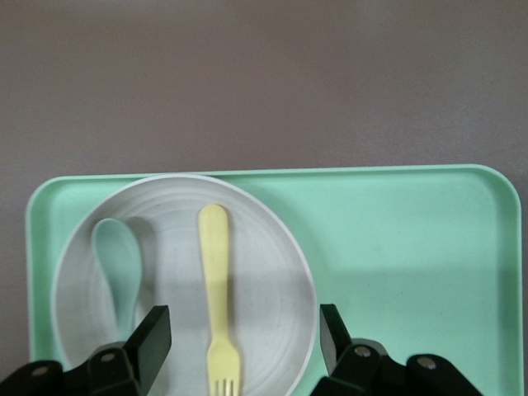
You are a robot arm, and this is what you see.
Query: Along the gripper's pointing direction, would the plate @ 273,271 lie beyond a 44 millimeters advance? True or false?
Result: True
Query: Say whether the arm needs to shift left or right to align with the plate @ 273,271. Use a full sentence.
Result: The plate @ 273,271 is positioned to the gripper's right.
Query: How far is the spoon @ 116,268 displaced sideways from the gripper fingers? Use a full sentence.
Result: The side offset from the fingertips to the spoon @ 116,268 works out to 103 millimeters to the left.
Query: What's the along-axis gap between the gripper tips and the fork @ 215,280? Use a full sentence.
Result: Measured along the approach axis, the fingertips are short of the fork @ 215,280 by 82 millimeters.
